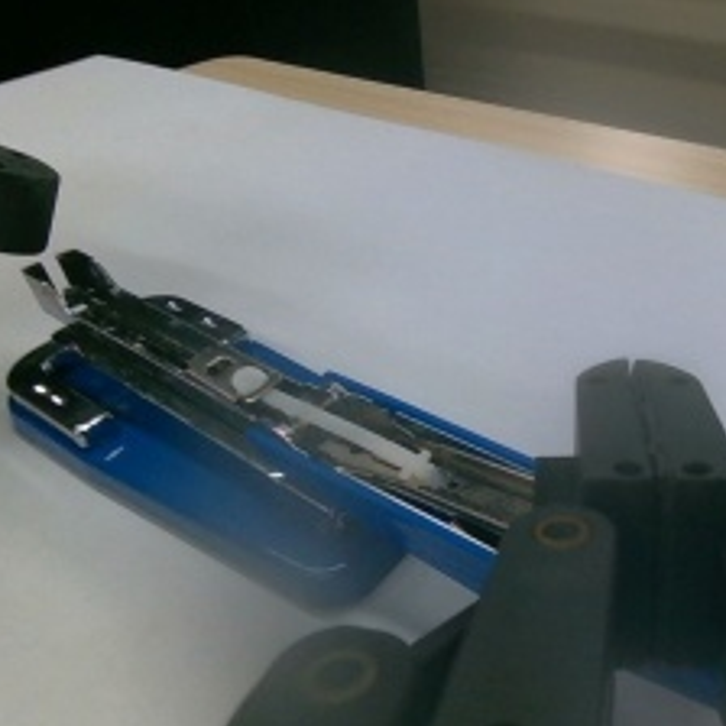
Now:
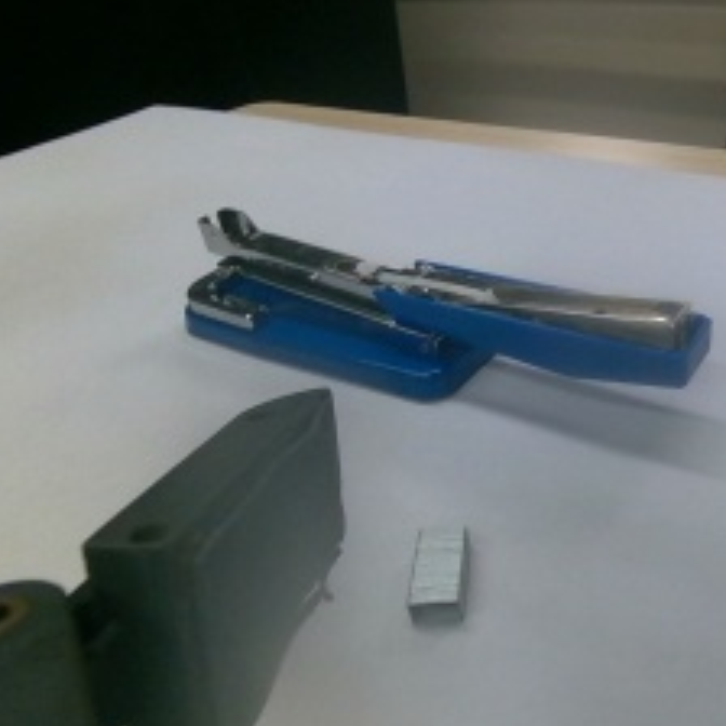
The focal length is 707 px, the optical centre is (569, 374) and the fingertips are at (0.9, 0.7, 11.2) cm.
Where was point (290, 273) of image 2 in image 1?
[143, 369]
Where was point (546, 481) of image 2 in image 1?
out of view
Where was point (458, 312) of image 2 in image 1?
[368, 493]
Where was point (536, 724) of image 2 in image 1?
out of view
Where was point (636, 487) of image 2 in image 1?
out of view
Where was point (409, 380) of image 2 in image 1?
[297, 577]
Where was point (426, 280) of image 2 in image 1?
[331, 416]
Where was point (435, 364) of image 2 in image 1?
[337, 553]
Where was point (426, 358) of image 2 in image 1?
[325, 538]
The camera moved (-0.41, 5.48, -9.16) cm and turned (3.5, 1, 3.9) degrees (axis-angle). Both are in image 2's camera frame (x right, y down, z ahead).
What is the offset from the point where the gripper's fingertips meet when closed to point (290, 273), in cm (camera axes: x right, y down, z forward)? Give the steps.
Match in image 1: (143, 369)
Lens distortion: small
With the camera's turn undone = (143, 369) rotated by (-3.5, -1, -3.9) degrees = (127, 442)
Disparity in y = 442 - 273 = 169 px
Pixels from centre = 442 - 374 = 68 px
Depth = (focal length × move down - pixels from centre × move ahead) / disparity = (707 × 5.48 - 68 × (-9.16)) / 169 = (3874.36 - (-622.88)) / 169 = 4497.24 / 169 = 26.6 cm
Right of the camera = (x - centre x) × depth / focal length = (290 - 569) × 26.6 / 707 = -10.5 cm
Down from the camera = (y - centre y) × depth / focal length = (273 - 374) × 26.6 / 707 = -3.8 cm
Offset = (right, down, depth) - fingertips = (-10.5, -3.8, 26.6) - (0.9, 0.7, 11.2) = (-11.4, -4.5, 15.4) cm
If I closed now, would that point be between the fingertips? no
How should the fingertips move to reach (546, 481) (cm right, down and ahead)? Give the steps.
Match in image 1: out of view, so can't triangulate
Depth ≈ 20.7 cm
Right of the camera = (x - centre x) × depth / focal length = (546 - 569) × 20.7 / 707 = -0.7 cm
Down from the camera = (y - centre y) × depth / focal length = (481 - 374) × 20.7 / 707 = 3.1 cm
Offset = (right, down, depth) - fingertips = (-0.7, 3.1, 20.7) - (0.9, 0.7, 11.2) = (-1.6, 2.4, 9.5) cm
If I closed now, would that point be between the fingertips? no
